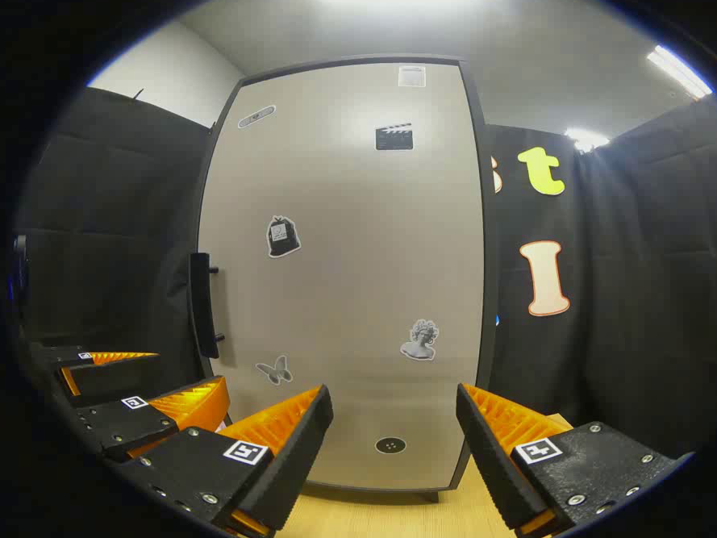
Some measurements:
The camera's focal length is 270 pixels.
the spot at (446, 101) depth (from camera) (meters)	0.247
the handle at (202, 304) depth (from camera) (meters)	0.277
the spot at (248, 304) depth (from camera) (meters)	0.296
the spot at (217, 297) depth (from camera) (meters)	0.304
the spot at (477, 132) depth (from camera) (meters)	0.236
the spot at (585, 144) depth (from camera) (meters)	0.570
